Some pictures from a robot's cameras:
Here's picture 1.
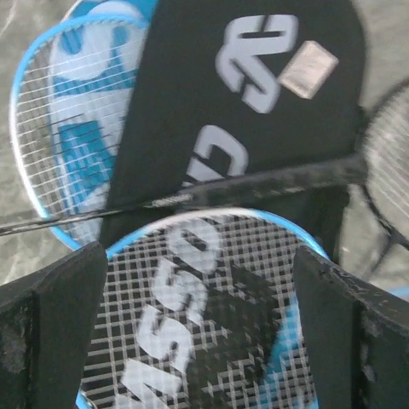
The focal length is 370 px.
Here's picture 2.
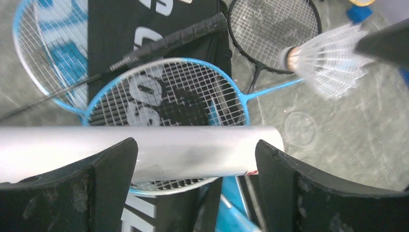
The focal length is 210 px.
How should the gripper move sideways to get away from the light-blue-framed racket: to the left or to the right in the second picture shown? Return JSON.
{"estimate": "right"}
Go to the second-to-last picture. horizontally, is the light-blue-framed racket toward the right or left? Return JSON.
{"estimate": "left"}
